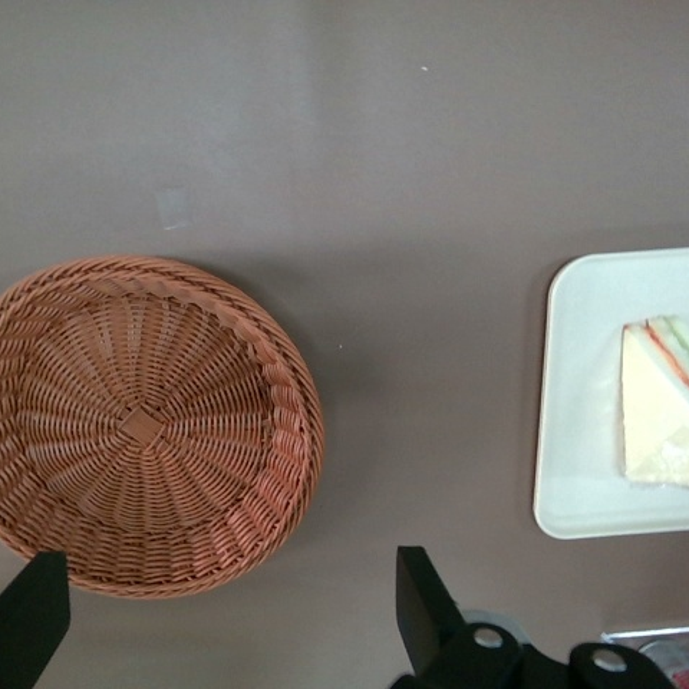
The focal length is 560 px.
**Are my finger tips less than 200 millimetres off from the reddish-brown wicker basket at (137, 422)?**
no

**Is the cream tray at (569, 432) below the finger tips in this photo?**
no

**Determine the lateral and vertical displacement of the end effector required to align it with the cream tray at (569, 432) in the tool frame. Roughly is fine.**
right: 283 millimetres, down: 74 millimetres

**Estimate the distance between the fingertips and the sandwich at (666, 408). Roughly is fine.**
435 millimetres

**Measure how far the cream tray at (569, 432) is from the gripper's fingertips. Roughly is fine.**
437 millimetres

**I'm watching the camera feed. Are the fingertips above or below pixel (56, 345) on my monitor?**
below

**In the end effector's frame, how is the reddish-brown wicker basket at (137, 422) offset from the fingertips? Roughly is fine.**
left: 100 millimetres, down: 59 millimetres, forward: 309 millimetres

